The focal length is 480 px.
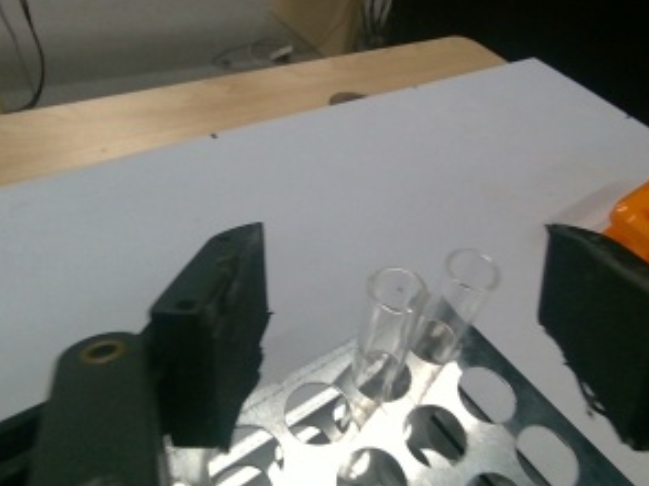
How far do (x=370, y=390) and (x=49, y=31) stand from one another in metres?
1.993

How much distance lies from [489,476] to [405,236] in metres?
0.183

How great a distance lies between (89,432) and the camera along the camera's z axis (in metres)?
0.053

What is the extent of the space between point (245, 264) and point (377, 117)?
0.326 metres

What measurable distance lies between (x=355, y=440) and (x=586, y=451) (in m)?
0.070

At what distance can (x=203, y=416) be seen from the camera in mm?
72

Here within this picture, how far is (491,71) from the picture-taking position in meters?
0.485

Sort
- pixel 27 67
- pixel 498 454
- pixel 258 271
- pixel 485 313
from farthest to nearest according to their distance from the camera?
pixel 27 67 > pixel 485 313 > pixel 498 454 > pixel 258 271

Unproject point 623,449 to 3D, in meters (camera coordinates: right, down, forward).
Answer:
(0.144, 0.099, 0.217)

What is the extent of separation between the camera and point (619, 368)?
7.5 centimetres

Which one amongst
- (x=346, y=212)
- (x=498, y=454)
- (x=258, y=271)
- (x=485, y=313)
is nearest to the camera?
(x=258, y=271)

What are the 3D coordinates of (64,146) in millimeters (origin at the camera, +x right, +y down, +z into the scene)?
(-176, -66, 337)

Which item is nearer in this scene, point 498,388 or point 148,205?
point 498,388

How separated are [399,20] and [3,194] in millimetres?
1296

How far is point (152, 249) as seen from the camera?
0.259 m

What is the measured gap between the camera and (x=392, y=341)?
12.7 cm

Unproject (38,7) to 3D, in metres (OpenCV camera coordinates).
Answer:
(-1.032, -0.852, 1.802)

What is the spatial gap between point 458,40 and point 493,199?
33.2cm

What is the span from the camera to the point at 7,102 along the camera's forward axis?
141.3cm

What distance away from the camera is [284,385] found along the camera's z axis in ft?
0.447

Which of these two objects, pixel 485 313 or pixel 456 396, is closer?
pixel 456 396

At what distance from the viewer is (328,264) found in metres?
0.270
